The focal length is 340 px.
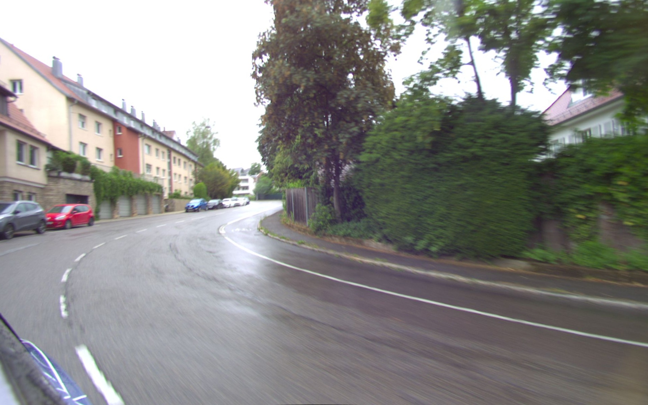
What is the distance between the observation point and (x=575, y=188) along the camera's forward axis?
7.78 meters

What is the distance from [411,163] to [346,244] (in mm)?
4034

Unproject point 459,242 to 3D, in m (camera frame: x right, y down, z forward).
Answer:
(3.52, 1.00, 8.43)

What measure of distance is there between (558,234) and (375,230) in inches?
192

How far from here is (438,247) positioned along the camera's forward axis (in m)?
8.90

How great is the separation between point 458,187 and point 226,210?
153 feet

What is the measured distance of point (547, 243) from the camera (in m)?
8.24

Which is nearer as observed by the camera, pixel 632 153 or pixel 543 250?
pixel 632 153

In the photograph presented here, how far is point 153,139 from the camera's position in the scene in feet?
167

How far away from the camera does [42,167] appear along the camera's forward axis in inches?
908

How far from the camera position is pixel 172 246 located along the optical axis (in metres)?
12.8

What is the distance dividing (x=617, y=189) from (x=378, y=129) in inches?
233

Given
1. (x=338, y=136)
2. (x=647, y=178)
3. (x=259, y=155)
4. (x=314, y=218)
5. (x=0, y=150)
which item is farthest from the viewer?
(x=259, y=155)

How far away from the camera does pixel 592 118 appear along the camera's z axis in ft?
53.3

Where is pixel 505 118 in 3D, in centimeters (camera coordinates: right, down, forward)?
(428, -184, 772)

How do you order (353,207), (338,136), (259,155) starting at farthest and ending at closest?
1. (259,155)
2. (353,207)
3. (338,136)

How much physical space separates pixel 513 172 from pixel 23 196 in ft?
87.7

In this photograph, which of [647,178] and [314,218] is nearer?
[647,178]

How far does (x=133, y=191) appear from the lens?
32.8m

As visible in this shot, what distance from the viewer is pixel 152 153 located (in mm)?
49317

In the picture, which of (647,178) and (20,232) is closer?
(647,178)

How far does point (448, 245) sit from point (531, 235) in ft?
6.06

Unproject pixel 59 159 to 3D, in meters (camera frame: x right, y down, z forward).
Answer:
(-19.75, -3.09, 25.64)
